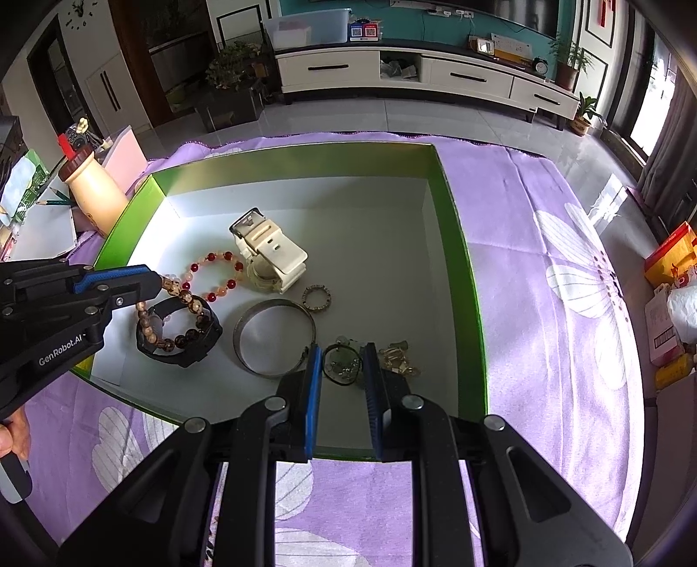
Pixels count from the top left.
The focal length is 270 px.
Distance between the surface at (220,209) and the surface at (543,206) please
(Unit: inches) Digits only.
Answer: 14.4
What's the distance to the surface at (364,342) from the camera position? (Unit: inches) Digits only.
Answer: 7.1
What's the distance from my viewpoint to the surface at (539,100)? (Unit: inches) Digits only.
Answer: 42.3
What is the depth value of the surface at (340,464)? (Unit: inches) Digits only.
Answer: 5.6
Find the depth of the surface at (543,206). (Unit: inches) Digits only.
Answer: 9.5
Let me know whether the surface at (220,209) is farther from the camera than 20 inches. (yes/no)
Answer: no
Given the surface at (121,283) and the surface at (390,281), return the one closer to the camera.
Answer: surface at (121,283)
Measure the straight-line distance from the surface at (364,342) to the surface at (121,283). (Unit: inches) Digits only.
Answer: 6.3
